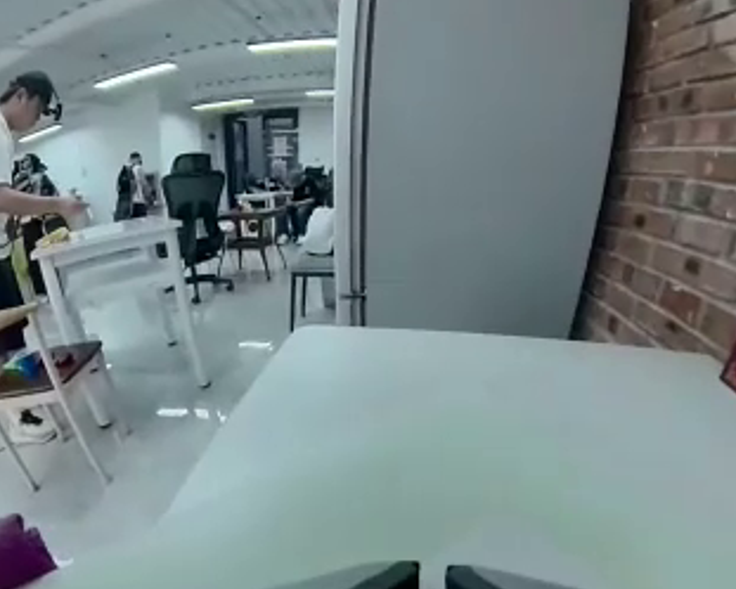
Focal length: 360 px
As far as I can tell, point (597,493) is 7 inches from the camera.
As far as I can tell, point (263,488) is 8 inches from the camera.
As far as I can tell, point (396,206) is 29 inches from the camera.
As far as I can tell, point (341,389) is 13 inches from the camera.
